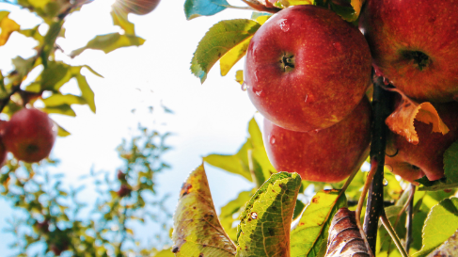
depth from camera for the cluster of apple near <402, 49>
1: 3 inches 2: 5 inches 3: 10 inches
3
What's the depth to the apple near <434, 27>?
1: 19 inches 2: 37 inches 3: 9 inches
3
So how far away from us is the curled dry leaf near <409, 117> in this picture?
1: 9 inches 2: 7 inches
1
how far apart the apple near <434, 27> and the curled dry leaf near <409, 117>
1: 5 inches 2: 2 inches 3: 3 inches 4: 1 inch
2
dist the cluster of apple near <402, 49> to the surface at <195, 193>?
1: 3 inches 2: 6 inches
2
